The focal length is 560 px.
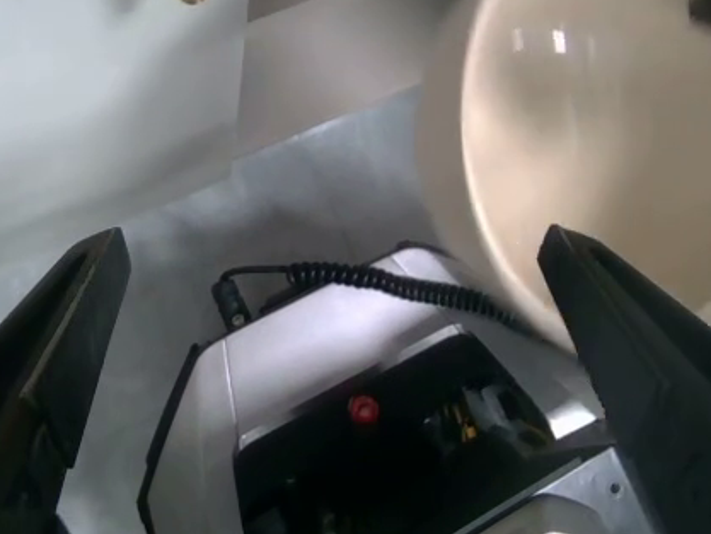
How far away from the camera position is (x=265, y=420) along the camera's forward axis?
48.9 cm

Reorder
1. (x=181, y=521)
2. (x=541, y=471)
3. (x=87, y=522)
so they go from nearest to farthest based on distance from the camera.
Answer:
(x=541, y=471), (x=181, y=521), (x=87, y=522)

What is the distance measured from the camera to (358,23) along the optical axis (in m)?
0.680

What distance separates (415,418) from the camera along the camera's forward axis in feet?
1.712

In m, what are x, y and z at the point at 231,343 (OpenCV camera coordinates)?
(-0.111, 0.069, 0.484)

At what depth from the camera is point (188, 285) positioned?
27.85 inches

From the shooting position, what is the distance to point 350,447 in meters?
0.506

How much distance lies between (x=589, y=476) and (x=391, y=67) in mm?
531

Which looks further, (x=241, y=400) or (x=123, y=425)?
(x=123, y=425)

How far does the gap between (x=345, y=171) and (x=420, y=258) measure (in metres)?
0.280

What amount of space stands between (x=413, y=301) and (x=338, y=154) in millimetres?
326

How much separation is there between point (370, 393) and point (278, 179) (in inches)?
13.94

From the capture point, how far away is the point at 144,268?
2.273 feet

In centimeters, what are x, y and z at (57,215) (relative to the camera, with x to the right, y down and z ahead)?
(-29.5, -5.0, 52.2)

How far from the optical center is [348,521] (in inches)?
18.75

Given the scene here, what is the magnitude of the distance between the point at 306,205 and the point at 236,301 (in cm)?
27.1

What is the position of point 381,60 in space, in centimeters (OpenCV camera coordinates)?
(3.0, -25.4, 69.5)

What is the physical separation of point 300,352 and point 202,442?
11.7 cm

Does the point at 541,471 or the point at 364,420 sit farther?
the point at 364,420

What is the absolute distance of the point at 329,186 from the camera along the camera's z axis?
30.47 inches

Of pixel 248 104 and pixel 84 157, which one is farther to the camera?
pixel 248 104

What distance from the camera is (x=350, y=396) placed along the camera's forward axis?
50.9cm

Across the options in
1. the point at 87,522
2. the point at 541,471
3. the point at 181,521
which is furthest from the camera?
the point at 87,522
